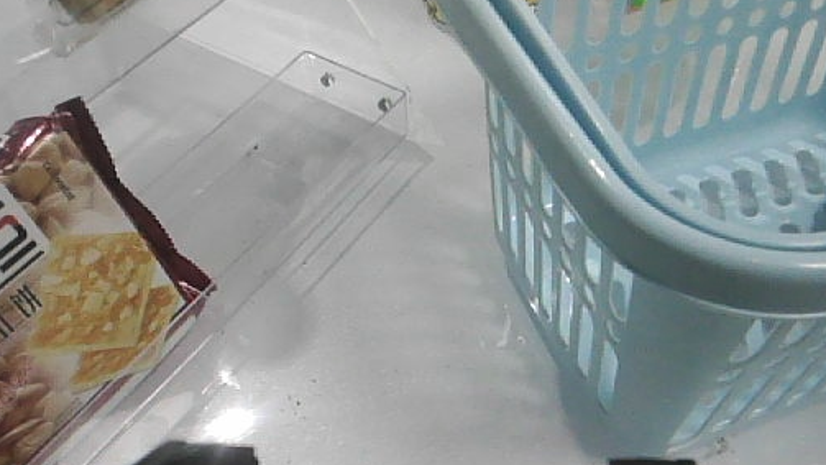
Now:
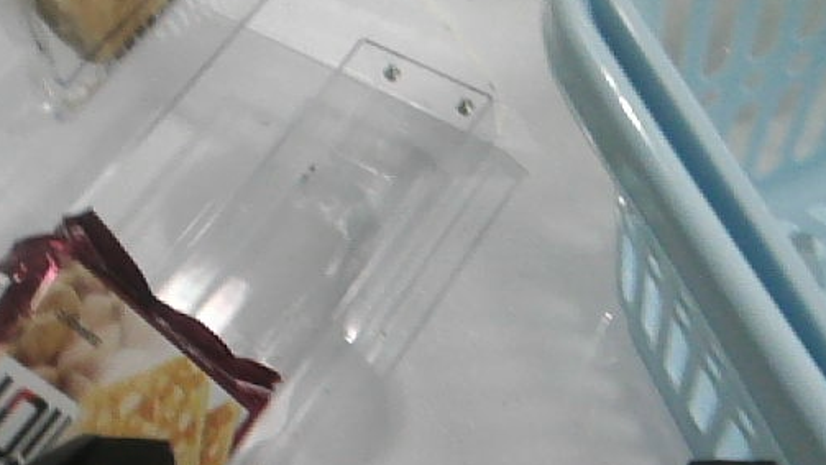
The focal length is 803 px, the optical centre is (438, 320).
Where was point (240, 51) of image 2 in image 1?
[203, 66]
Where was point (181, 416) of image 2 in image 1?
[130, 284]
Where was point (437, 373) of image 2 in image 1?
[347, 293]
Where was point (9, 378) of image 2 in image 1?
[0, 202]
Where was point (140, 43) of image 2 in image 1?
[126, 3]
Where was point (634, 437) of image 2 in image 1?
[503, 339]
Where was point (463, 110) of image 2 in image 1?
[383, 107]
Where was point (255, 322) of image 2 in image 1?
[197, 254]
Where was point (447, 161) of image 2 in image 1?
[366, 147]
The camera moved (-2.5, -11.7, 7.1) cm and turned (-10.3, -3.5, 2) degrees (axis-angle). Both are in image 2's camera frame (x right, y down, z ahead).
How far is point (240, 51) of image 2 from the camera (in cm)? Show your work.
Match in image 1: (203, 66)
Lens distortion: small
Without the rotation = (203, 66) rotated by (10.3, 3.5, -2) degrees = (228, -90)
Disparity in y = -90 - 51 = -141 px
Pixels from centre = -90 - 320 = -410 px
Depth = (focal length × move down - pixels from centre × move ahead) / disparity = (803 × (-11.7) - (-410) × 7.1) / (-141) = (-9395.1 - (-2911)) / (-141) = -6484.1 / (-141) = 46.0 cm
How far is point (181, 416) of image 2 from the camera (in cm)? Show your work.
Match in image 1: (130, 284)
Lens distortion: small
Without the rotation = (130, 284) rotated by (10.3, 3.5, -2) degrees = (175, 149)
Disparity in y = 149 - 416 = -267 px
Pixels from centre = 149 - 320 = -171 px
Depth = (focal length × move down - pixels from centre × move ahead) / disparity = (803 × (-11.7) - (-171) × 7.1) / (-267) = (-9395.1 - (-1214.1)) / (-267) = -8181 / (-267) = 30.6 cm
